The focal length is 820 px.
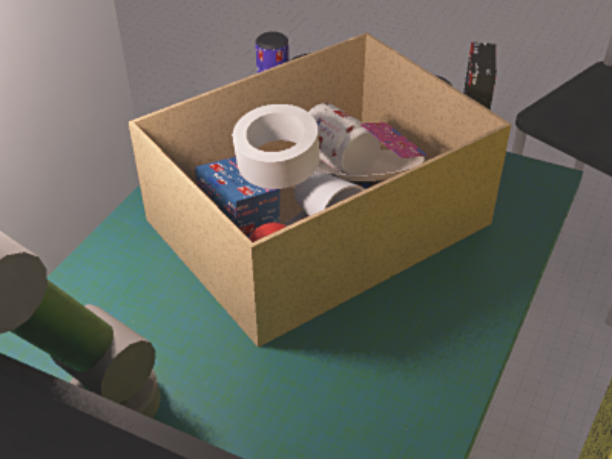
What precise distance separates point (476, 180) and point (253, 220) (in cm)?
30.0

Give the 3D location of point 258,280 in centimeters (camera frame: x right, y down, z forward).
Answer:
(-5.5, 5.8, 94.2)

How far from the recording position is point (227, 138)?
1201 millimetres

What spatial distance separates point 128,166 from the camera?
1.704 metres

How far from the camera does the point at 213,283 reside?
3.472 feet

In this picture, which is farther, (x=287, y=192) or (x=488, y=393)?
(x=287, y=192)

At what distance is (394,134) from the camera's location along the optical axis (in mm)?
1136

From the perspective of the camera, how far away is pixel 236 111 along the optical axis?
1182 millimetres

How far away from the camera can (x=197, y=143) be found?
46.08 inches

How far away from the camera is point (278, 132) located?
1118 millimetres

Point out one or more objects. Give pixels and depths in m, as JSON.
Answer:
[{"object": "card", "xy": [393, 140], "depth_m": 1.116}, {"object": "jar", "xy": [344, 140], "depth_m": 1.110}]

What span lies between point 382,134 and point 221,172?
224mm

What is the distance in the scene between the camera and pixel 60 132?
1.474 metres

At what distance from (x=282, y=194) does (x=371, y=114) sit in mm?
210

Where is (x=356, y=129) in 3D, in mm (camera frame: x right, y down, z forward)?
(68, -134, 1115)

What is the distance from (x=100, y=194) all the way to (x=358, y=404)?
0.882 metres
